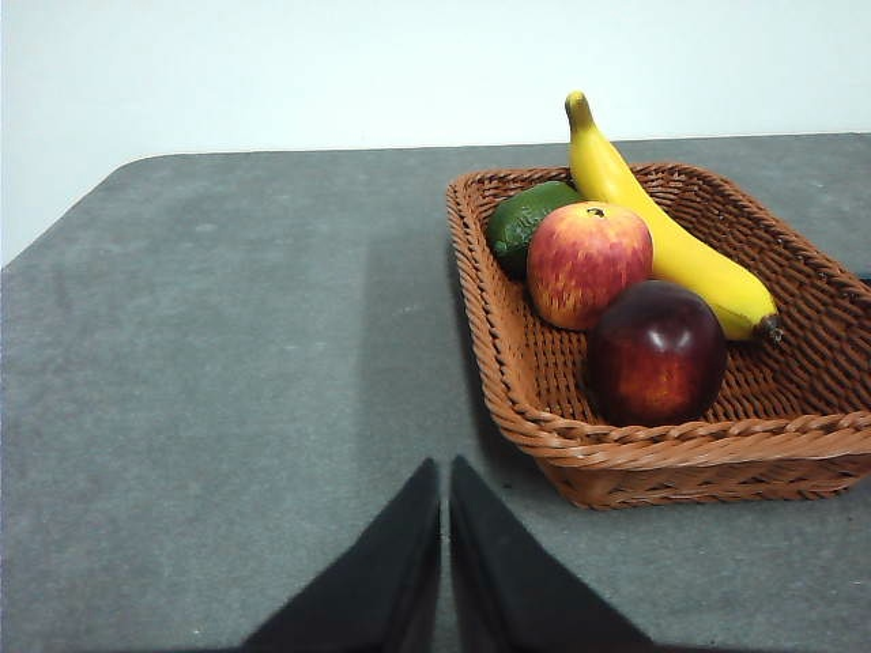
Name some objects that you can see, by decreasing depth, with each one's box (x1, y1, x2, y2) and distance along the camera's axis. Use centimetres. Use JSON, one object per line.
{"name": "green avocado", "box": [486, 181, 582, 279], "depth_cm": 39.3}
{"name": "red yellow apple", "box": [527, 201, 653, 331], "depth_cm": 32.5}
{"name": "yellow banana", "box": [566, 91, 783, 341], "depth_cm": 32.0}
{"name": "dark red apple", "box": [587, 280, 727, 426], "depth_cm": 26.5}
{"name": "brown wicker basket", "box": [446, 163, 871, 507], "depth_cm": 21.8}

